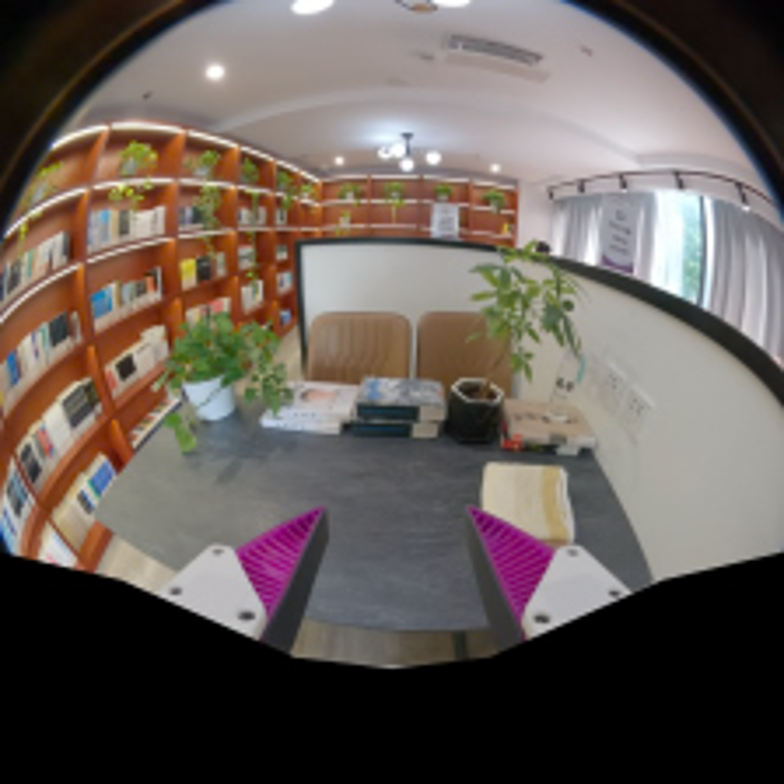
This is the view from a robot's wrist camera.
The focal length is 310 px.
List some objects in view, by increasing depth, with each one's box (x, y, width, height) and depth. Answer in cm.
- white wall socket: [620, 385, 34, 56]; 49.6 cm
- beige folded cloth: [480, 462, 94, 84]; 50.0 cm
- white wall socket: [598, 360, 28, 53]; 58.2 cm
- green potted plant: [154, 312, 136, 108]; 63.7 cm
- black plant pot: [444, 378, 60, 66]; 67.4 cm
- book: [500, 399, 98, 56]; 68.9 cm
- book: [357, 378, 87, 46]; 71.1 cm
- book: [346, 420, 95, 18]; 72.1 cm
- white plant pot: [182, 378, 52, 42]; 72.4 cm
- book: [259, 382, 98, 45]; 77.2 cm
- brown chair: [304, 312, 106, 73]; 120.9 cm
- brown chair: [416, 312, 95, 84]; 123.1 cm
- green potted plant: [242, 158, 17, 28]; 211.4 cm
- green potted plant: [483, 189, 25, 25]; 399.8 cm
- green potted plant: [385, 182, 21, 38]; 409.6 cm
- green potted plant: [340, 182, 24, 21]; 412.5 cm

